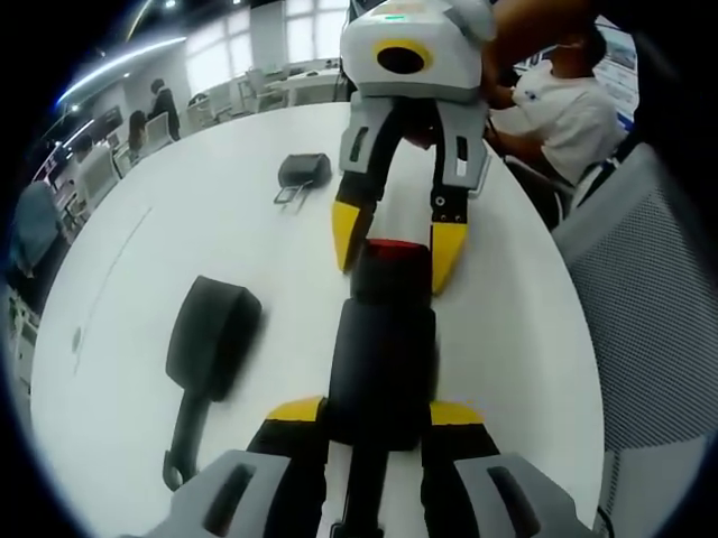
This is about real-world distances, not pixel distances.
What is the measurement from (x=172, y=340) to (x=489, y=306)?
219 mm

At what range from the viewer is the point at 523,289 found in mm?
167

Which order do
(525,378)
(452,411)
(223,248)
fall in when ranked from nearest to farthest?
(452,411)
(525,378)
(223,248)

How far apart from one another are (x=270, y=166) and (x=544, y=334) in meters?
0.36

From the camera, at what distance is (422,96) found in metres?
0.12

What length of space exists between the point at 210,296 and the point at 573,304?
11.41 inches

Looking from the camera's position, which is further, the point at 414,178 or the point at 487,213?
the point at 414,178

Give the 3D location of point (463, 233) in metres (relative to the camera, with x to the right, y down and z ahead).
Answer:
(0.060, -0.035, 0.139)

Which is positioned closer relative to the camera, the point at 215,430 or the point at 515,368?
the point at 215,430

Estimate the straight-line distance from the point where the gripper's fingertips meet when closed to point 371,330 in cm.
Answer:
4.0

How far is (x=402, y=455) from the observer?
0.10 metres

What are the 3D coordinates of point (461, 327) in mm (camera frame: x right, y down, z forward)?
(61, 25, 149)

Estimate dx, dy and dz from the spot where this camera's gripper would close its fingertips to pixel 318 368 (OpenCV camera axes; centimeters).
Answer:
(-3.4, -1.2, 1.8)

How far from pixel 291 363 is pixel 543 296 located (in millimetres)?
201

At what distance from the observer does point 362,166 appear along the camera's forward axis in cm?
14.7

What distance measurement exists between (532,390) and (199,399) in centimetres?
21.9

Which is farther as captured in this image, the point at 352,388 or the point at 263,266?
the point at 263,266

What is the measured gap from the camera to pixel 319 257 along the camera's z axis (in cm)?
18.0

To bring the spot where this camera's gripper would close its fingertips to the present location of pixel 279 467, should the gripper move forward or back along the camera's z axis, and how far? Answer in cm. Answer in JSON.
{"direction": "back", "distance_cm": 6.1}

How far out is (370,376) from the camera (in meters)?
0.10

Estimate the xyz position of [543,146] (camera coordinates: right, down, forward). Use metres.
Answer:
(0.500, -0.412, 0.452)

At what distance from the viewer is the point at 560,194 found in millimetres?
535

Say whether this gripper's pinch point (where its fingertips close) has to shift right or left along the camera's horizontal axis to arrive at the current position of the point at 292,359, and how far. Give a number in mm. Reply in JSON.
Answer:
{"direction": "left", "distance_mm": 50}

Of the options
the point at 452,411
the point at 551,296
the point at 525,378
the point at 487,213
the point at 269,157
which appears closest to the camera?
the point at 452,411

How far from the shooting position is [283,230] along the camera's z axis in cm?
19.7

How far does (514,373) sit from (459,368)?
0.136ft

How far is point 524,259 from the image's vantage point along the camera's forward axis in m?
0.19
